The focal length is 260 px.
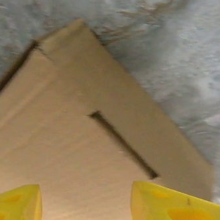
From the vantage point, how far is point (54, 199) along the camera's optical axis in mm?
221

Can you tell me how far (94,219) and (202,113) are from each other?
121 mm

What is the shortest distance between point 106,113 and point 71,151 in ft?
0.138

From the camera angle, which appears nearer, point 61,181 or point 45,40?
point 45,40

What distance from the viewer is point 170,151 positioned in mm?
185

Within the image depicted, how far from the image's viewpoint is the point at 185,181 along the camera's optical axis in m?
0.184

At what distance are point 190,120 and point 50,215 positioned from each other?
15.0 cm

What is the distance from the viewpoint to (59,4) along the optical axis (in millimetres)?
177

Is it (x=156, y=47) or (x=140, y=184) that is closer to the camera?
(x=140, y=184)

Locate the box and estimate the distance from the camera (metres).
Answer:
(69, 157), 0.183 metres

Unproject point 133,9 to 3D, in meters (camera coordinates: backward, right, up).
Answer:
(-0.164, 0.015, 0.064)

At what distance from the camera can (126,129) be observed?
0.538 feet

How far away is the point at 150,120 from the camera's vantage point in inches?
7.27

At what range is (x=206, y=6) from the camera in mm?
151

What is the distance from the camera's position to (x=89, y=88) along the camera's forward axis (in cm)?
15.5

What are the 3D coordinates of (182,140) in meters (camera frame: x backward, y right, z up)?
(-0.202, 0.054, -0.023)

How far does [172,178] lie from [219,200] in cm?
8.5

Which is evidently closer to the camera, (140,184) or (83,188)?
(140,184)
